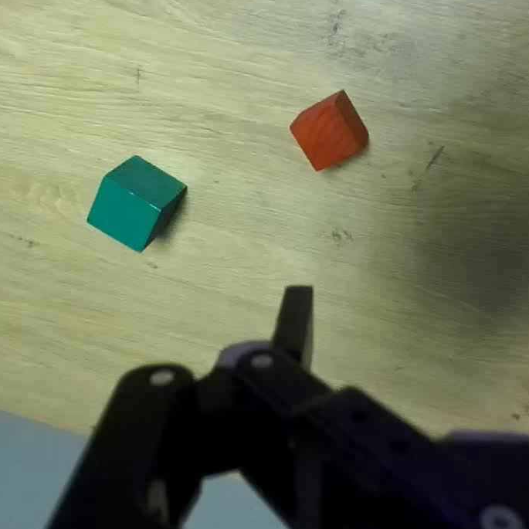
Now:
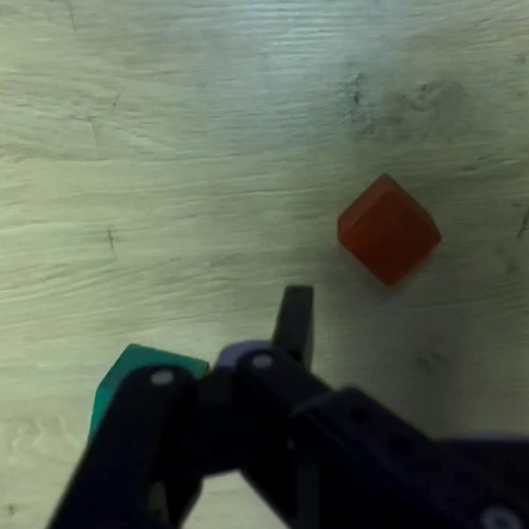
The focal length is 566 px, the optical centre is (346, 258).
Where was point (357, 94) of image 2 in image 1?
[336, 25]
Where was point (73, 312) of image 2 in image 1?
[101, 120]
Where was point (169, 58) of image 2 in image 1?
out of view
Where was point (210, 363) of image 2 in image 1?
[188, 187]
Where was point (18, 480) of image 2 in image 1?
[39, 227]
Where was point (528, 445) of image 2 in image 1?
on the gripper
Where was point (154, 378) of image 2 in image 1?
on the gripper
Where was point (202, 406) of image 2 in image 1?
on the gripper
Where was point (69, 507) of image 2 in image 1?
on the gripper
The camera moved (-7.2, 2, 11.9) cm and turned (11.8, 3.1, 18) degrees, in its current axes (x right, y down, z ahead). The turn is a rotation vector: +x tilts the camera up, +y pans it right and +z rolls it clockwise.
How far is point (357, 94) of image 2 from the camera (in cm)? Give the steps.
In image 1: (336, 25)
Lens distortion: small
Corrected for the turn = (336, 25) rotated by (-11.8, -3.1, -18) degrees = (257, 168)
Shift in x = 257 − 357 = -100 px
Pixels from centre = 257 − 346 = -89 px
Depth = (focal length × move right − pixels from centre × move ahead) / shift = (566 × (-7.2) − (-89) × 11.9) / (-100) = (-4075.2 − (-1059.1)) / (-100) = -3016.1 / (-100) = 30.2 cm
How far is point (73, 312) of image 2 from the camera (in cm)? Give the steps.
In image 1: (101, 120)
Lens distortion: small
Corrected for the turn = (101, 120) rotated by (-11.8, -3.1, -18) degrees = (55, 323)
Shift in x = 55 − 73 = -18 px
Pixels from centre = 55 − 346 = -291 px
Depth = (focal length × move right − pixels from centre × move ahead) / shift = (566 × (-7.2) − (-291) × 11.9) / (-18) = (-4075.2 − (-3462.9)) / (-18) = -612.3 / (-18) = 34.0 cm
